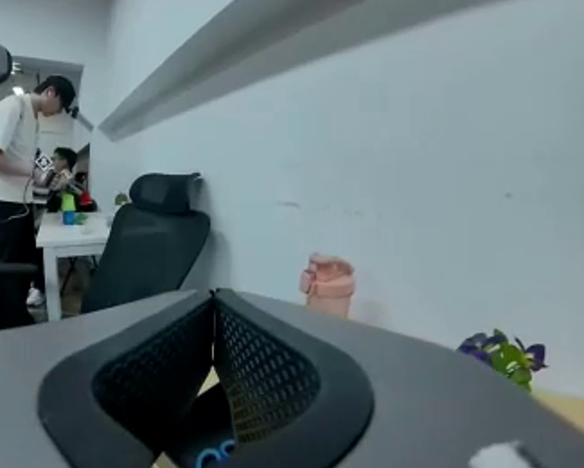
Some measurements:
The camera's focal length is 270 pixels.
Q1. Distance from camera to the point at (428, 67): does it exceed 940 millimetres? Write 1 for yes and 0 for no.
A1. 0

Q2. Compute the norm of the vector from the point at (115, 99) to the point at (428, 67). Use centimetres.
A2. 166.3 centimetres

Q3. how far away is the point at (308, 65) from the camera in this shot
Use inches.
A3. 21.9 inches

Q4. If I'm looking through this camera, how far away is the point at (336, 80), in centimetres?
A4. 51.9 centimetres

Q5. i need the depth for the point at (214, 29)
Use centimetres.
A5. 57.9 centimetres

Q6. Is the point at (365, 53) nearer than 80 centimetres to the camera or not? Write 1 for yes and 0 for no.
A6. 1

